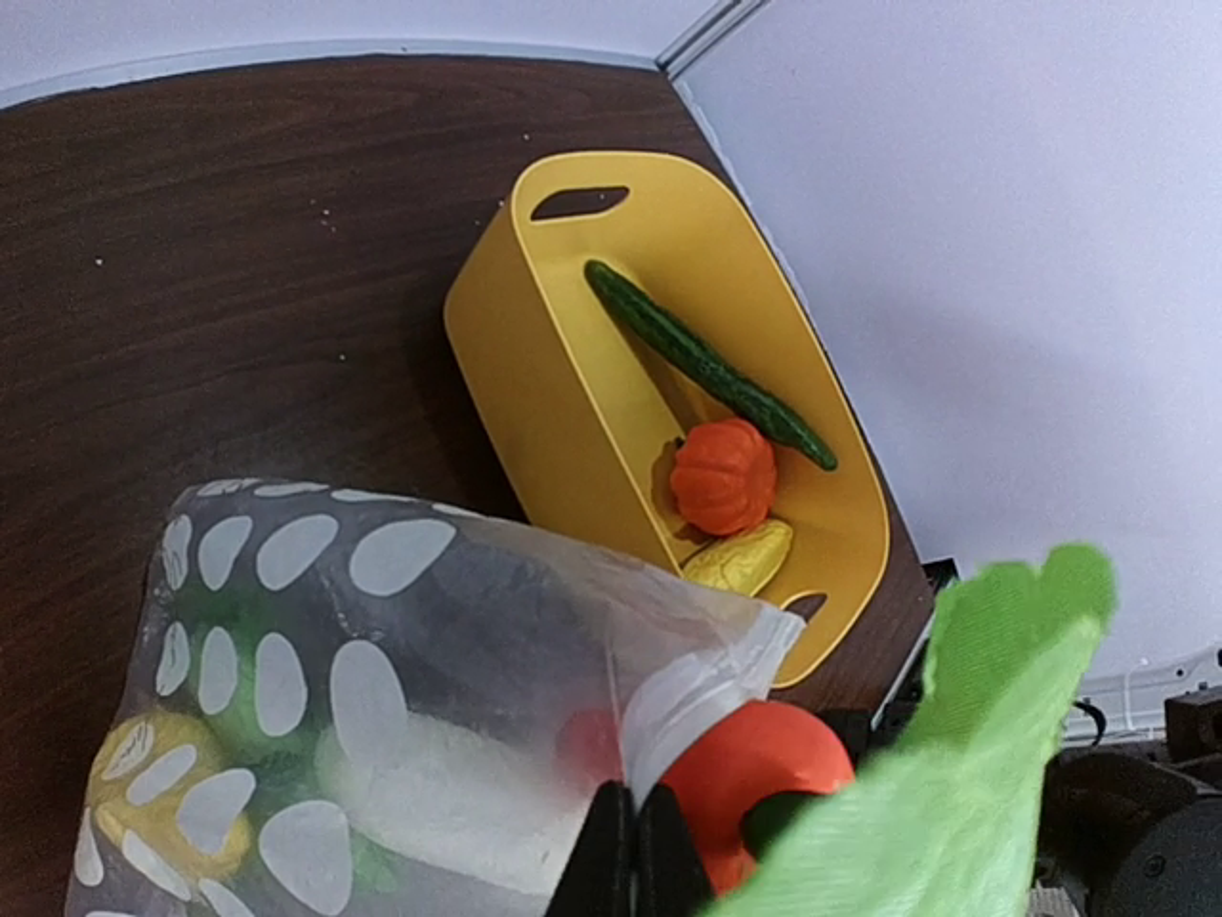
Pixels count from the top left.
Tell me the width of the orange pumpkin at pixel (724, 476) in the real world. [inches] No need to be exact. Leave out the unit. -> 3
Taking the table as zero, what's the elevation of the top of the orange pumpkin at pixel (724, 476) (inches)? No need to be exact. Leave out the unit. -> 3
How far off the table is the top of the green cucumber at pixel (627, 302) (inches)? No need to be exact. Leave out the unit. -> 3
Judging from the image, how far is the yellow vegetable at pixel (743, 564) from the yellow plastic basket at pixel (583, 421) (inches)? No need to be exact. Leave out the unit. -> 7
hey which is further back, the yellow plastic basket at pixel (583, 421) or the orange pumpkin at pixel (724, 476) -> orange pumpkin
